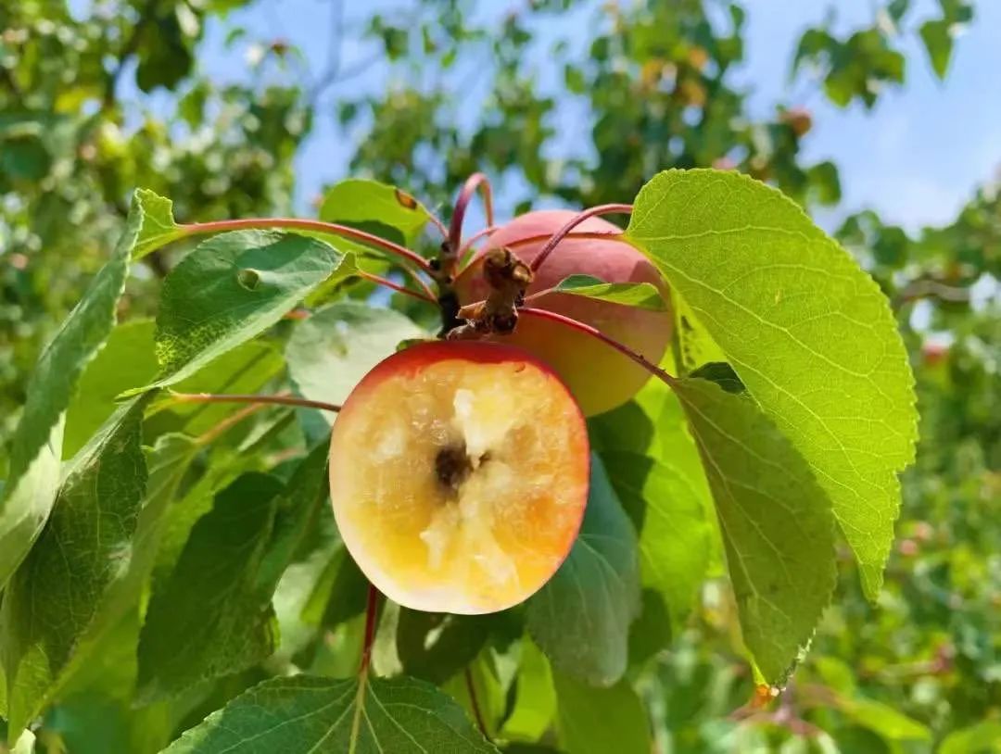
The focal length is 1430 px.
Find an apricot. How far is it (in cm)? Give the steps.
Location: (459, 475)
Opposite edges: (445, 611), (475, 341)
Apparent size = √((475 - 445)² + (611 - 341)²) = 272 px
Real size ≈ 4.4 cm
Distance = focal length × real size / apparent size = 1430 × 4.4 / 272 = 23.1 cm
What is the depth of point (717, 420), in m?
0.250
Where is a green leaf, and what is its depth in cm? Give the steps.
Location: (795, 338)
Opposite edges: (690, 173), (891, 542)
Apparent size = √((891 - 690)² + (542 - 173)²) = 420 px
Real size ≈ 6.9 cm
Distance = focal length × real size / apparent size = 1430 × 6.9 / 420 = 23.5 cm
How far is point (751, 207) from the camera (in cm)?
23.3
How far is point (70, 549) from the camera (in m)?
0.230
